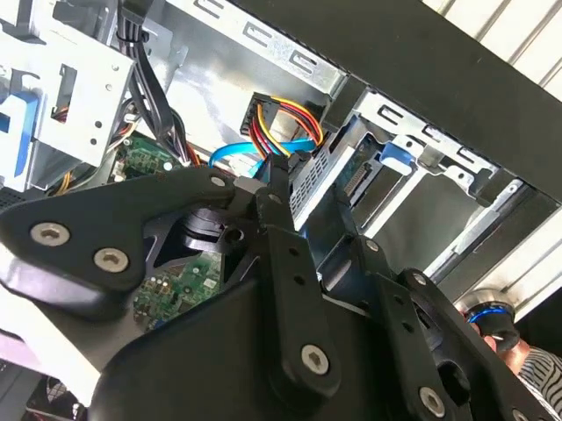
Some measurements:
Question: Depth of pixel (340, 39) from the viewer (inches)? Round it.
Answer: Around 6 inches.

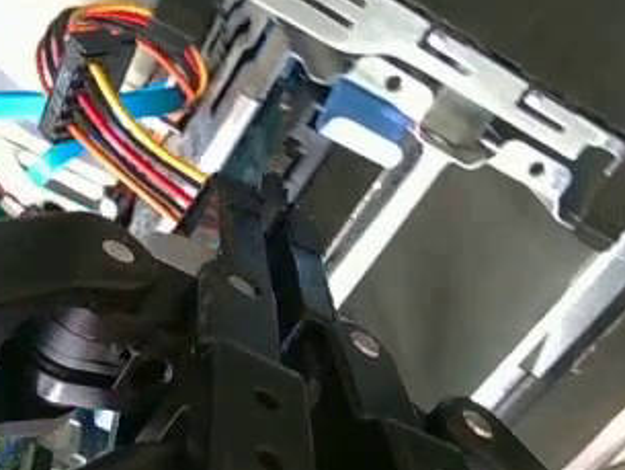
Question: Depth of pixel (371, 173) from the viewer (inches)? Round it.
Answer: Around 7 inches.

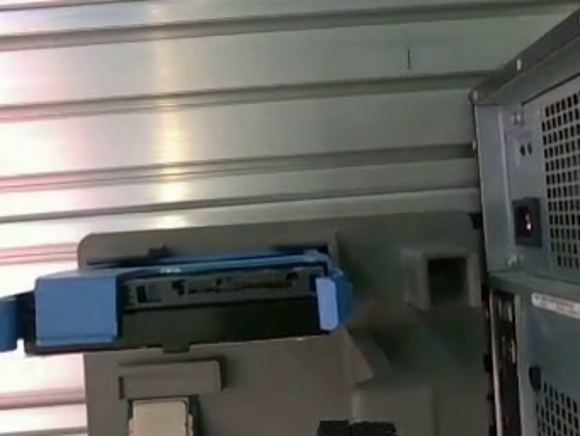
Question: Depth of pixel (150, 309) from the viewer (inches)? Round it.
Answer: Around 9 inches.

